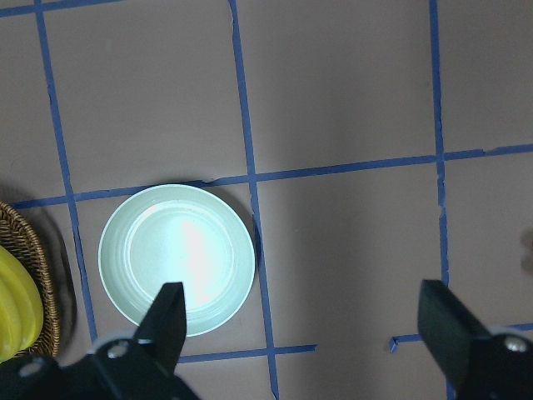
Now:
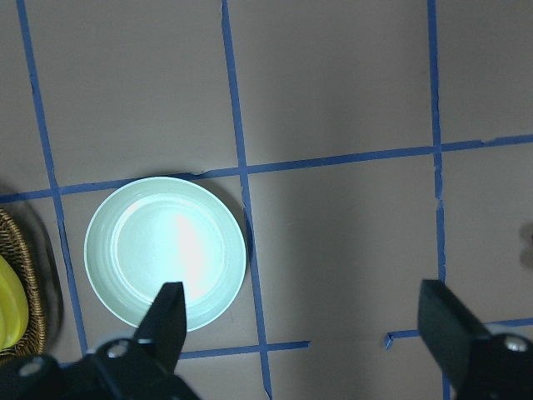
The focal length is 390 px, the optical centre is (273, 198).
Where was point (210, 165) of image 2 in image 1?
[220, 173]
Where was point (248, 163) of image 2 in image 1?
[257, 171]
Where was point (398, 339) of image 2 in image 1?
[403, 343]
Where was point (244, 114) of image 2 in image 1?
[253, 124]
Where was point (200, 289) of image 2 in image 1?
[209, 293]
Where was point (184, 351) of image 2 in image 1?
[193, 354]
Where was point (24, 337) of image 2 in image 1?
[38, 340]
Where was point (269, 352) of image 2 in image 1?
[276, 356]
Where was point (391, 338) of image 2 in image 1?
[395, 342]
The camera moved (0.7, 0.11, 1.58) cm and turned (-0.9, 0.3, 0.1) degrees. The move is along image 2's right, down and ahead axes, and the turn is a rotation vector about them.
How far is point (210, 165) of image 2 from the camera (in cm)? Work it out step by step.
Same point in image 1: (220, 173)
Lens distortion: small
With the camera's turn undone = (220, 173) rotated by (0.9, -0.3, -0.1) degrees = (218, 167)
Shift in x = 218 - 210 = 8 px, too small to triangulate
Estimated depth ≈ 47.9 cm
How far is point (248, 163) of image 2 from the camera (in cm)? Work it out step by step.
Same point in image 1: (257, 171)
Lens distortion: small
With the camera's turn undone = (257, 171) rotated by (0.9, -0.3, -0.1) degrees = (255, 165)
Shift in x = 255 - 248 = 7 px, too small to triangulate
Estimated depth ≈ 47.8 cm
